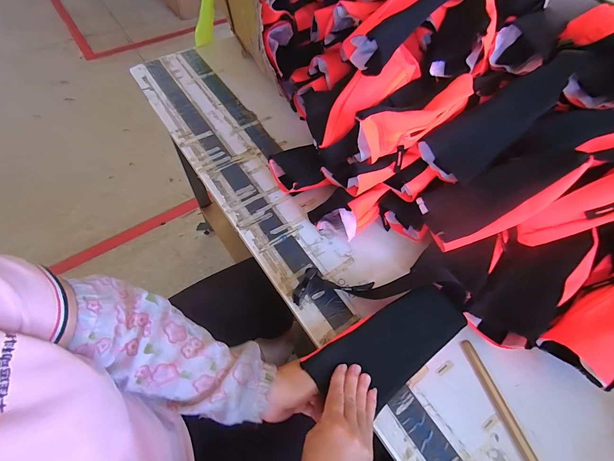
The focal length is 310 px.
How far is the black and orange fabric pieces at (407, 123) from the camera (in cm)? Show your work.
Endpoints: (357, 142), (474, 90)
True size ≈ 20.6 cm
Size in the image = √((474 − 357)² + (142 − 90)²) = 128 px
Distance = focal length × true size ÷ size in the image = 310 × 20.6 ÷ 128 = 49.9 cm
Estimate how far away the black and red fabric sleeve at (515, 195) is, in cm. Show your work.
Endpoints: (424, 223), (593, 160)
True size ≈ 27.3 cm
Size in the image = √((593 − 424)² + (223 − 160)²) = 180 px
Distance = focal length × true size ÷ size in the image = 310 × 27.3 ÷ 180 = 47.0 cm
